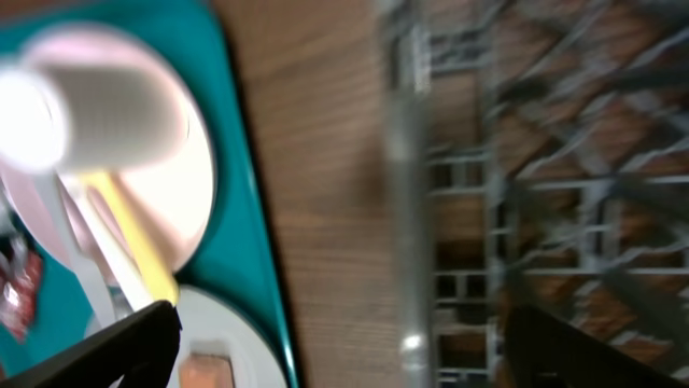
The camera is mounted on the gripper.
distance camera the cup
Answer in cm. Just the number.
18.0
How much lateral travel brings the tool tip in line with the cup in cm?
left by 13.0
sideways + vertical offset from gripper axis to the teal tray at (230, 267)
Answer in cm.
left by 8.6 and down by 9.4
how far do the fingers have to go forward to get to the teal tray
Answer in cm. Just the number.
14.9
